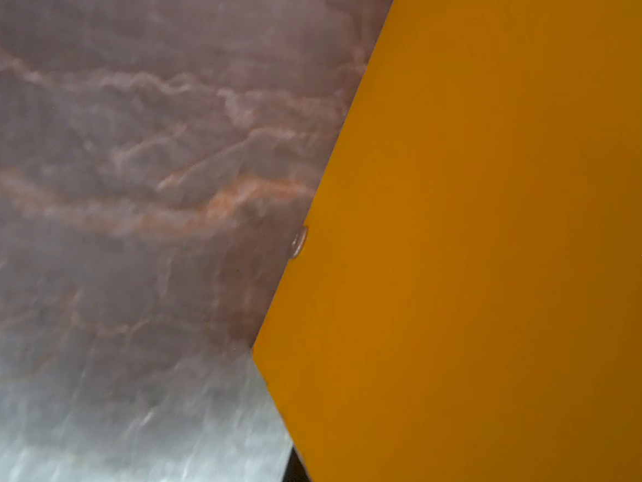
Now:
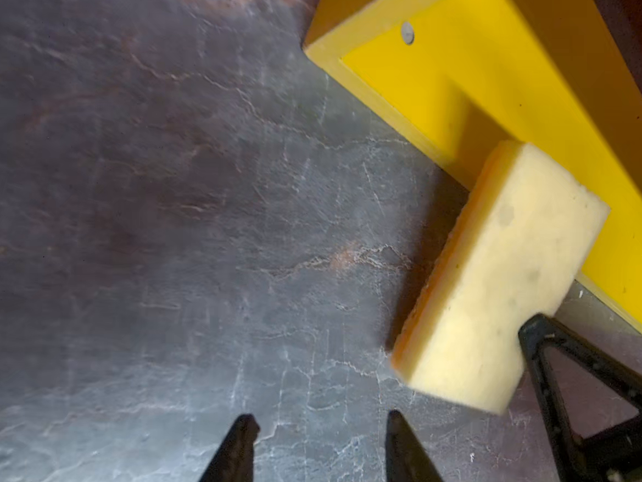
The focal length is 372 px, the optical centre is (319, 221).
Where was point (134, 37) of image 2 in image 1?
[75, 292]
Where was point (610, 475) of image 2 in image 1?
out of view
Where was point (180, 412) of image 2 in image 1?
out of view
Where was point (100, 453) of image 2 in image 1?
out of view
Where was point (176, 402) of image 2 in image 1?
out of view
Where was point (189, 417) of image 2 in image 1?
out of view
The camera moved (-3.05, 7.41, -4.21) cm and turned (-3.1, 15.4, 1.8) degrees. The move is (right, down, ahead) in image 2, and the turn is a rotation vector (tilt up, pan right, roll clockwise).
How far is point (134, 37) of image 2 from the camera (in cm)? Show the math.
Same point in image 1: (75, 292)
Lens distortion: small, but non-square pixels can throw off triangulation
Depth by eye ~ 12.5 cm
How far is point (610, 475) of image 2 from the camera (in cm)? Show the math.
Same point in image 1: out of view, so can't triangulate
Depth by eye ~ 16.2 cm
